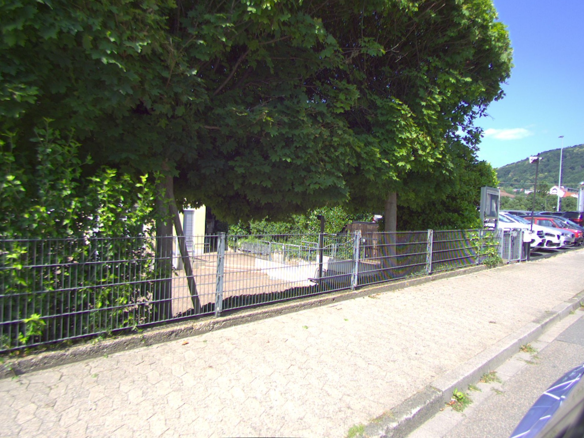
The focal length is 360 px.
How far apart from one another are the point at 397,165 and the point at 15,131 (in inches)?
212

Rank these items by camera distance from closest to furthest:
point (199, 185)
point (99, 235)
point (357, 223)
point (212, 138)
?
point (99, 235)
point (212, 138)
point (199, 185)
point (357, 223)

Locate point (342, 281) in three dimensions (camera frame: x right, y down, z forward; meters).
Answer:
(1.90, 2.33, 14.17)

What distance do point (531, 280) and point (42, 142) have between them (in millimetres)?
9383

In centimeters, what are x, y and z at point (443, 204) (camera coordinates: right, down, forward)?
(396, -36, 987)

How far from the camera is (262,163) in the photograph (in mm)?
4982

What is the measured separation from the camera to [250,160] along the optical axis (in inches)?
183

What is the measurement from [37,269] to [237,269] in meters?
15.1

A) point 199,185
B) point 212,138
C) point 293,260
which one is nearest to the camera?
point 212,138

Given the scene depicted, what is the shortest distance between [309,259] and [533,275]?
1045 centimetres

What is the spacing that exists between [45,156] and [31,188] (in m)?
0.34

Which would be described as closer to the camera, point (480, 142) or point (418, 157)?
point (418, 157)

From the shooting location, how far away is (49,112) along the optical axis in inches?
120

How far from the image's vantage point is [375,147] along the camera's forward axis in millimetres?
5936

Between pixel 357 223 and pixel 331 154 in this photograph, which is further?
pixel 357 223

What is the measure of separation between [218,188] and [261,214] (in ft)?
6.96

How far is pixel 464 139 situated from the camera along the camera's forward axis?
845 centimetres

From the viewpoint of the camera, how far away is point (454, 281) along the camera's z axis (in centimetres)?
773

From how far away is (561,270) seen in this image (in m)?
10.2

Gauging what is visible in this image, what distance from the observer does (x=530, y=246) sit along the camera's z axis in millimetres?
12096

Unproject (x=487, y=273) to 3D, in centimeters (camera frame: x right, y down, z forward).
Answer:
(459, 124, 897)

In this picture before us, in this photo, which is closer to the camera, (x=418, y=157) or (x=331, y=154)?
(x=331, y=154)

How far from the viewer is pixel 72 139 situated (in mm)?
3259
